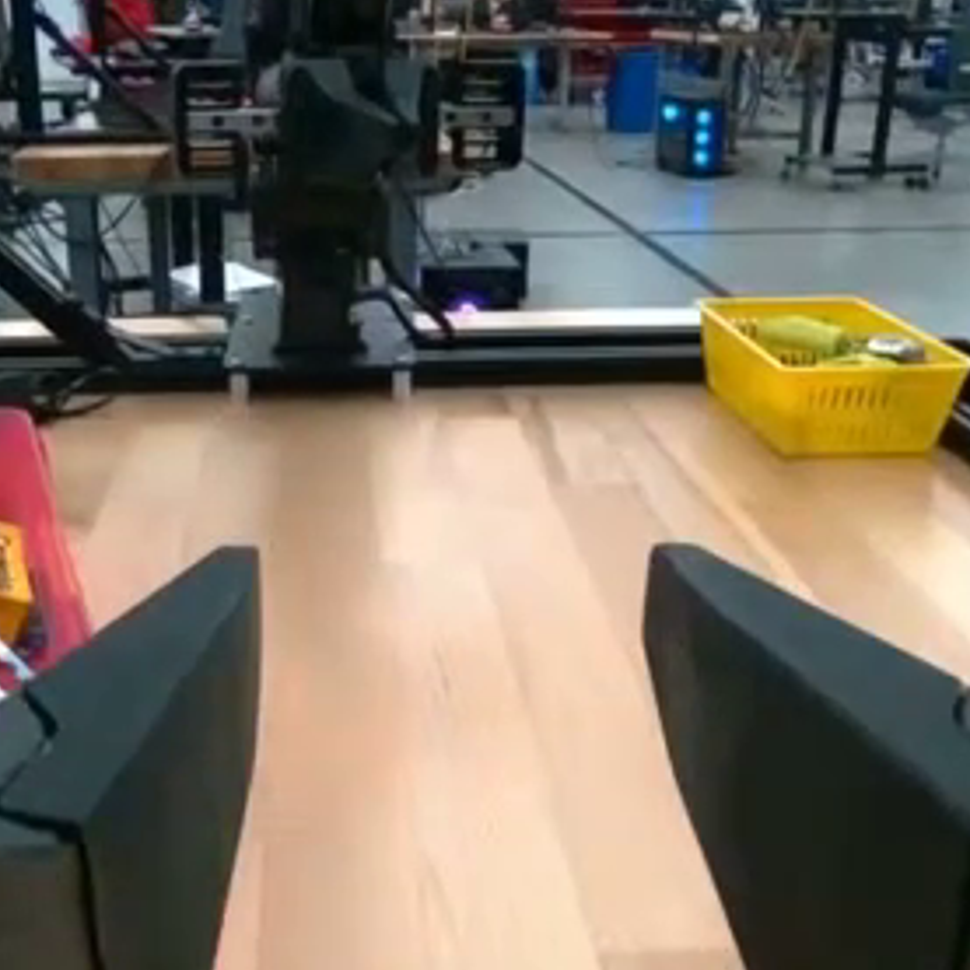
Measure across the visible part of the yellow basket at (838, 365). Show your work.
Actual span ≈ 15.4 cm
Edge pixels: (705, 378), (968, 378)
Span in pixels = 968 - 705 = 263 px
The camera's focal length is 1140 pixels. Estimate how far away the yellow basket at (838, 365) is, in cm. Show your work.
Distance from the camera = focal length × actual span / span in pixels = 1140 × 15.4 / 263 = 66.8 cm
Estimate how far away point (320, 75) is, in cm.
55.4
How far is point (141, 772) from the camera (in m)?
0.065
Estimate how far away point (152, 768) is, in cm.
6.7
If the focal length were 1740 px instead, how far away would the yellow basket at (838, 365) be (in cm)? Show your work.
Distance from the camera = focal length × actual span / span in pixels = 1740 × 15.4 / 263 = 101.9 cm
